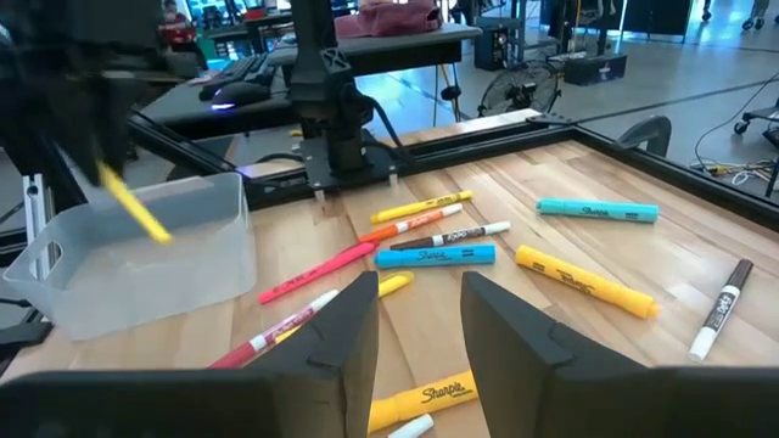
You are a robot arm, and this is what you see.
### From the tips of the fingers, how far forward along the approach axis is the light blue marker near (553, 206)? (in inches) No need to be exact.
The light blue marker near (553, 206): 13 inches.

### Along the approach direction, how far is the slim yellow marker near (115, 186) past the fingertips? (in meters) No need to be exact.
Approximately 0.19 meters.

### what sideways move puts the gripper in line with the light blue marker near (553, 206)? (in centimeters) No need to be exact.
18 centimeters right, approximately.

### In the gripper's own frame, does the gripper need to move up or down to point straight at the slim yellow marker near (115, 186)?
The gripper should go down.

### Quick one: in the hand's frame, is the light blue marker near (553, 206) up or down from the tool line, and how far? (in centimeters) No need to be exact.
It's 9 centimeters down in the gripper's frame.

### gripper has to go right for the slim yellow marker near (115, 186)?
no

